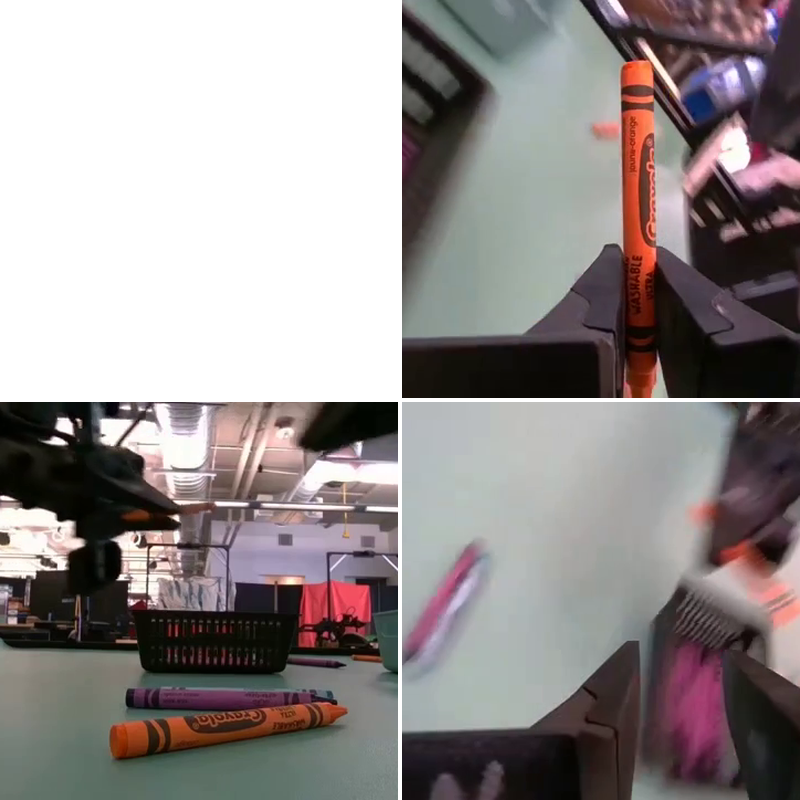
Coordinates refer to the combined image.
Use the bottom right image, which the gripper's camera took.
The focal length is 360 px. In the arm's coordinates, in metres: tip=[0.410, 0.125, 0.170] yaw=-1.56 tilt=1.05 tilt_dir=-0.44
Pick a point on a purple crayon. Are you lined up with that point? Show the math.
Purple crayon: pixel (444, 605)
Where the gripper would land if it went straight down: (514, 737)
Offset right in the image ≈ -0.060 m
Offset up in the image ≈ 0.070 m
Image right, in the arm's axes = (cos(yaw), sin(yaw)) = (cos(-1.56), sin(-1.56)) = (0.011, -1.000)
Image up, in the arm's axes = (-sin(yaw), cos(yaw)) = (1.000, 0.011)
Move = offset right * image right + offset up * image up = -0.060 * (0.011, -1.000) + 0.070 * (1.000, 0.011) = (0.069, 0.061) m
New position = tip + move = (0.410, 0.125) + (0.069, 0.061) = (0.479, 0.186) m
Length of the move = sqrt(0.069^2 + 0.061^2) = 0.092 m
Lined up (within 0.02 m)? 0.092 >= 0.02, so no
